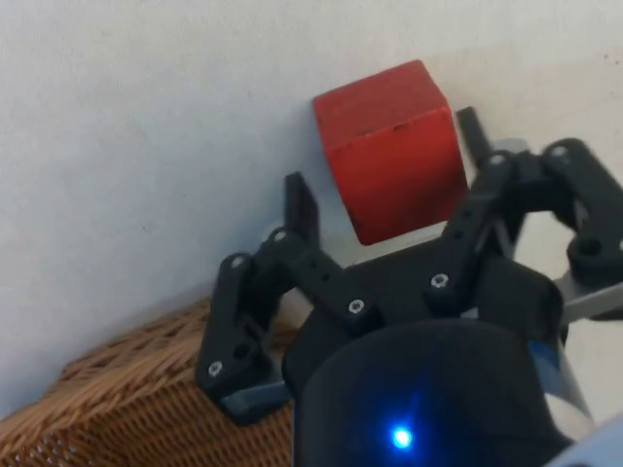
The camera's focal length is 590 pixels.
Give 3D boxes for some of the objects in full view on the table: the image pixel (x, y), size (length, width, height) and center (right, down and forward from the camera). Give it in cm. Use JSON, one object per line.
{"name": "red cube", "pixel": [389, 140], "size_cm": [4.9, 4.7, 5.2], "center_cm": [3.2, -3.5, 24.9]}

